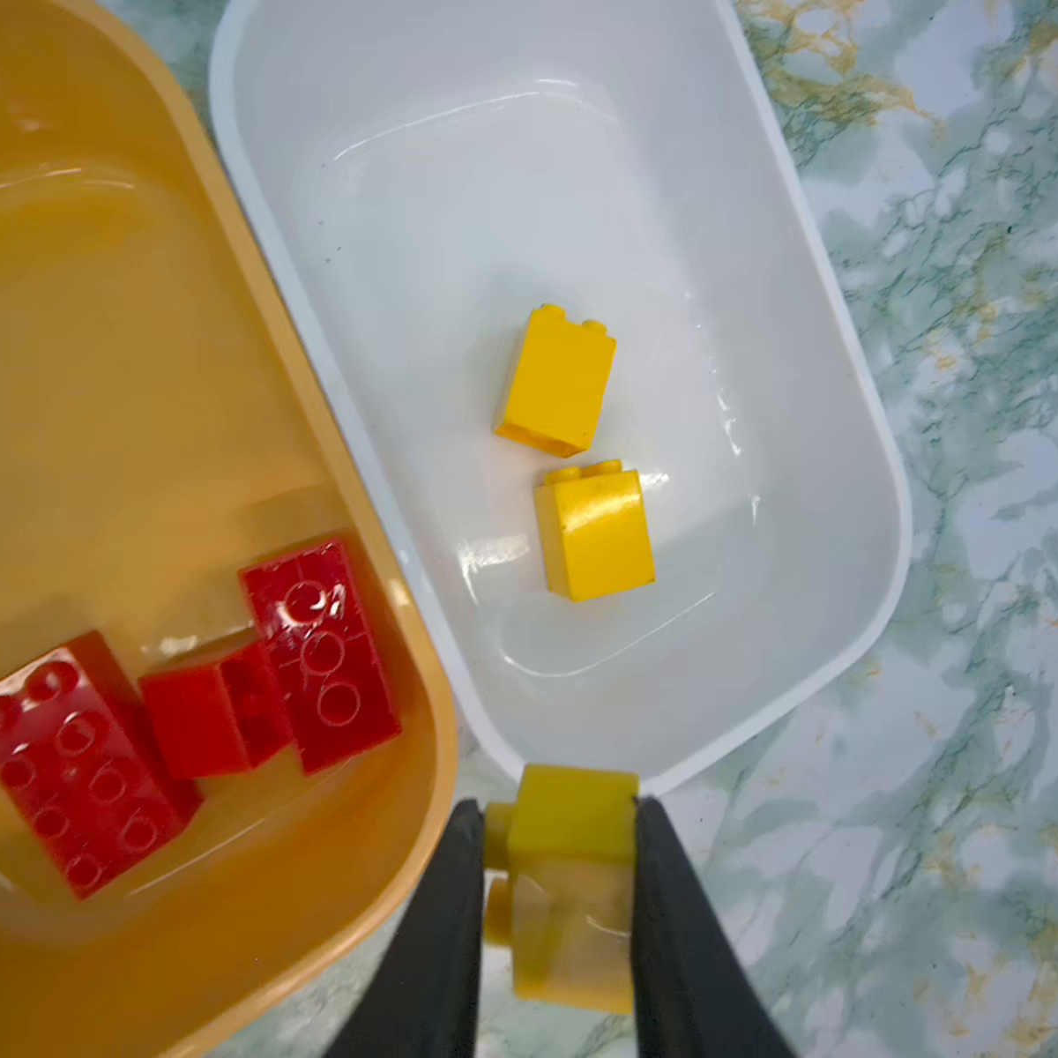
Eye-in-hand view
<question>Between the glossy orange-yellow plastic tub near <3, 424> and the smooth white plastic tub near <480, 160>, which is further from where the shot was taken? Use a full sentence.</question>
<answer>Comparing the smooth white plastic tub near <480, 160> with the glossy orange-yellow plastic tub near <3, 424>, the object at greater depth is the smooth white plastic tub.</answer>
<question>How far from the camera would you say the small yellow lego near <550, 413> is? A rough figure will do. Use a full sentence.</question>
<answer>The photo places the small yellow lego near <550, 413> at a depth of 20 cm.</answer>
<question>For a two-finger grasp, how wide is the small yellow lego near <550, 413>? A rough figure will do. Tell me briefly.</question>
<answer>The small yellow lego near <550, 413> is roughly 3 cm across.</answer>
